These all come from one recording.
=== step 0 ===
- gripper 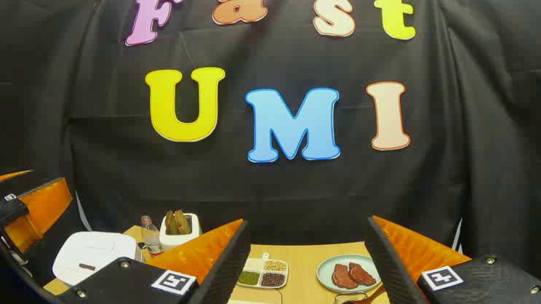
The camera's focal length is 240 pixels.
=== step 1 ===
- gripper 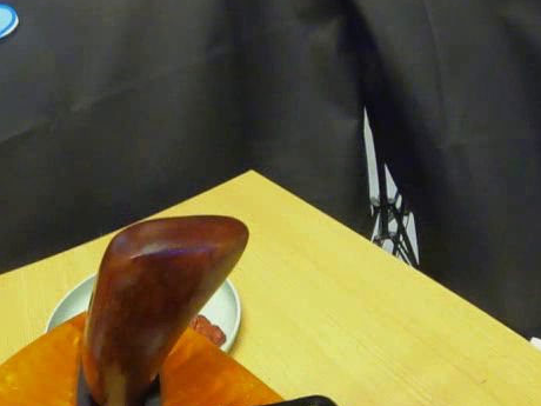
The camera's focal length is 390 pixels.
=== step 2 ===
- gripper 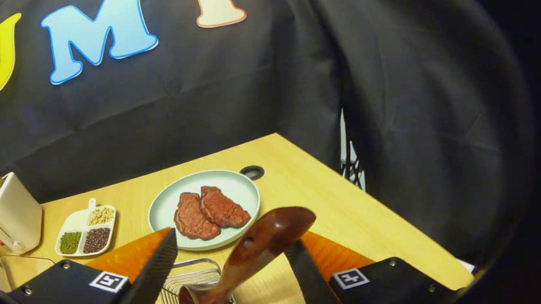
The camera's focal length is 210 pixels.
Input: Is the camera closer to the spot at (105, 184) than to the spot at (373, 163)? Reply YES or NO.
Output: YES
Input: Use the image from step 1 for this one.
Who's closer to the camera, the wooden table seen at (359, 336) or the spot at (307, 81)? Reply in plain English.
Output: Of the wooden table seen at (359, 336) and the spot at (307, 81), nearest the camera position is the wooden table seen at (359, 336).
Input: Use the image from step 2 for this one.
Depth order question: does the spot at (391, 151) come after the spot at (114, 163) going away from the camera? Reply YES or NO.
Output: YES
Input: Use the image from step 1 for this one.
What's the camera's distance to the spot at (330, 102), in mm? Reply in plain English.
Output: Relative to the camera, the spot at (330, 102) sits at a depth of 714 millimetres.
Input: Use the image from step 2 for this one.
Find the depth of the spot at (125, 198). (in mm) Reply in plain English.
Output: Seen from the camera, the spot at (125, 198) lies at a depth of 374 millimetres.
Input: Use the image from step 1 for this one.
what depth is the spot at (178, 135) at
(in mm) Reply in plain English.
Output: Measured from the camera, the spot at (178, 135) is 621 millimetres away.
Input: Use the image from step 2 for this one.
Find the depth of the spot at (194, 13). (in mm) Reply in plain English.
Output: The distance between the lens and the spot at (194, 13) is 460 millimetres.
